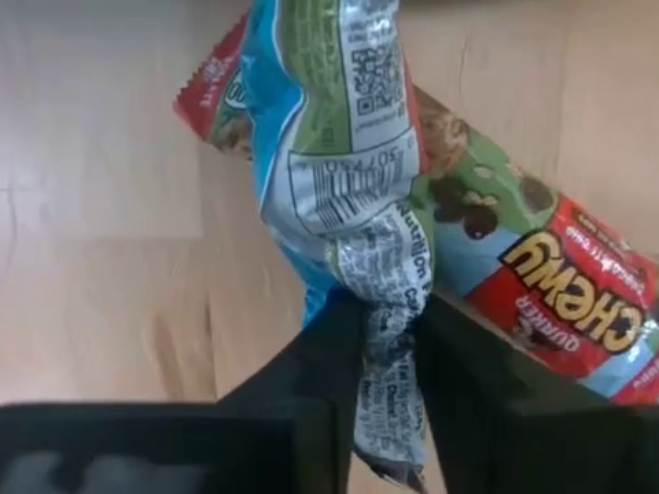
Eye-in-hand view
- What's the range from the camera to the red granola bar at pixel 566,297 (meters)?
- It's about 0.091 meters away.
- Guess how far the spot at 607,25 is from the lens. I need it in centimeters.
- 9.8 centimeters or so.
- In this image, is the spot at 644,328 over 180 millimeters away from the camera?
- No
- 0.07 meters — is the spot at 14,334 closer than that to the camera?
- No
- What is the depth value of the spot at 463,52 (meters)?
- About 0.103 meters from the camera.
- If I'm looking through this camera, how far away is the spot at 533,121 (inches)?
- The camera is 4.1 inches from the spot at 533,121.
